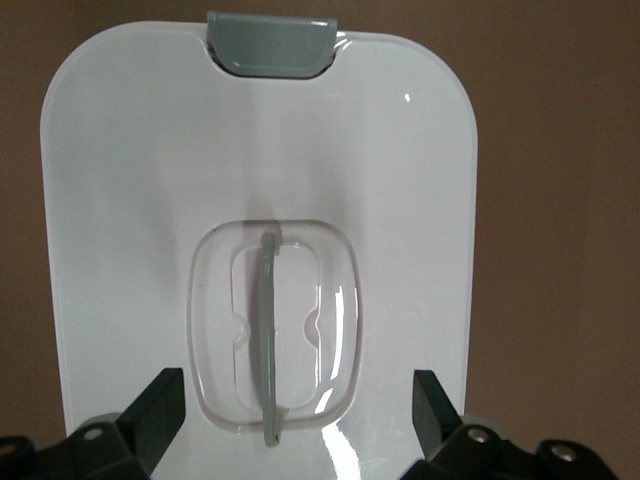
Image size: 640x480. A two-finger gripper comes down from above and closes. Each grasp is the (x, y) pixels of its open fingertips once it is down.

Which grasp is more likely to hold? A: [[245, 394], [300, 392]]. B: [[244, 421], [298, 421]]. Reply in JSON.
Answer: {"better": "B", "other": "slips"}

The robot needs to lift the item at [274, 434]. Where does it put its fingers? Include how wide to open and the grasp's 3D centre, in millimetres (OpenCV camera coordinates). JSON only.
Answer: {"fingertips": [[246, 425], [296, 420]], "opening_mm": 30, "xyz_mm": [-31, 106, 230]}

